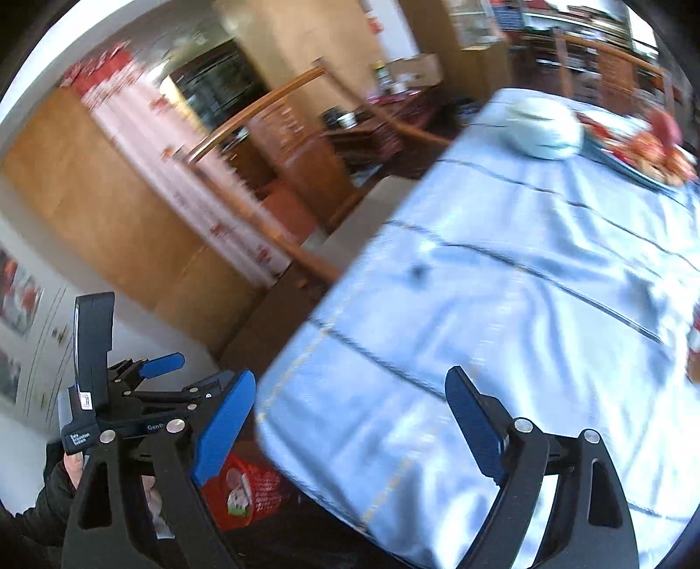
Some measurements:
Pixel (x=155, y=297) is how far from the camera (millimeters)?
About 1243 mm from the camera.
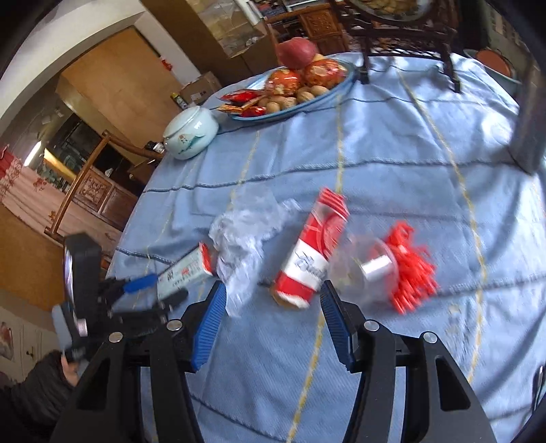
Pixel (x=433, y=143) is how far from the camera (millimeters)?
About 202 mm from the camera.
